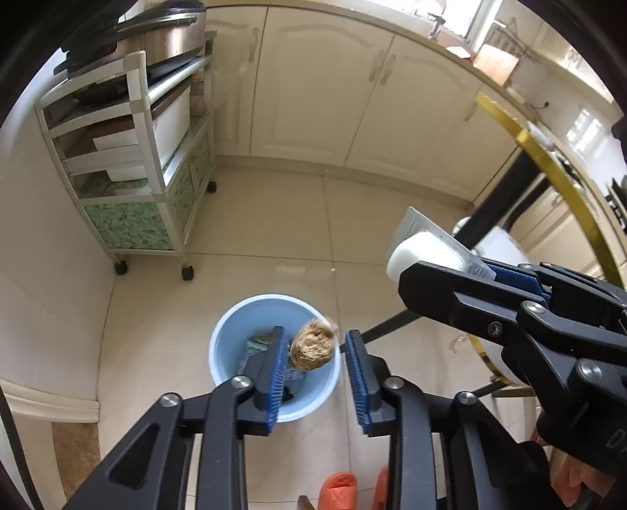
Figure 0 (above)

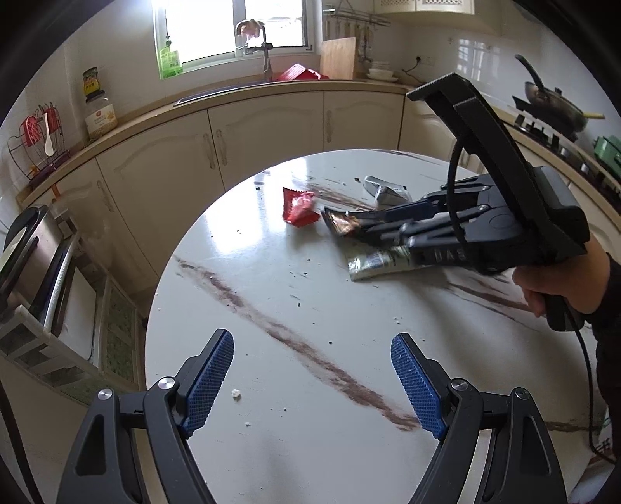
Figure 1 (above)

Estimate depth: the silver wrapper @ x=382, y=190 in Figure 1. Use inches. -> Around 10.6in.
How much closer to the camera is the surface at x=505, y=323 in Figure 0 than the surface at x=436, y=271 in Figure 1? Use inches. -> 5.5in.
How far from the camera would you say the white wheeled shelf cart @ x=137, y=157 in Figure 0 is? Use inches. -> Around 15.9in.
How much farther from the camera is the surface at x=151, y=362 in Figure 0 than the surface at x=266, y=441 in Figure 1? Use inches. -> 17.6in.
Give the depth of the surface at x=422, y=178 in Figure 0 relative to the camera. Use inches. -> Around 43.9in.
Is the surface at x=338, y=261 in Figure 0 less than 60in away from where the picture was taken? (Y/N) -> Y.
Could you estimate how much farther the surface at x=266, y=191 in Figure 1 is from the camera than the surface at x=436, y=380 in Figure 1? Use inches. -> Around 8.6in.
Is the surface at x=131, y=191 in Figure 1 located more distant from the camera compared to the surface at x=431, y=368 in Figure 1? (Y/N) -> Y.
